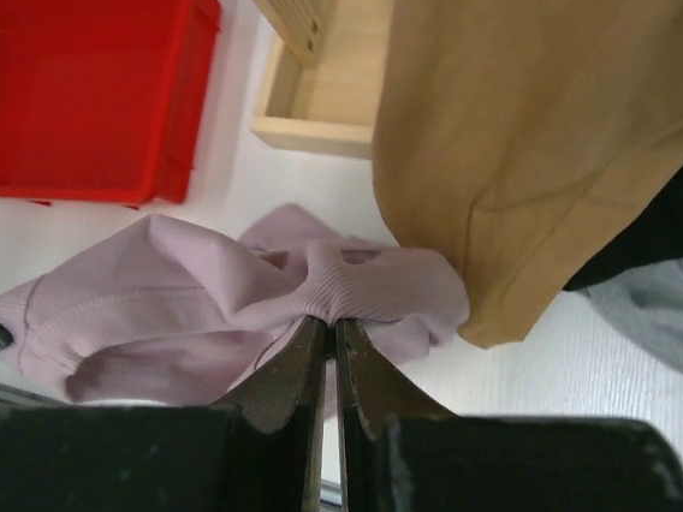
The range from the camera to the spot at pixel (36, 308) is 222 mm.
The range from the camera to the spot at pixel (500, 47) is 284 mm.
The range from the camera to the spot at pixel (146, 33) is 606 mm.
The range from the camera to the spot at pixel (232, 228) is 521 mm.
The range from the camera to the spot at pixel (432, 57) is 307 mm.
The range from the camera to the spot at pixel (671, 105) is 194 mm.
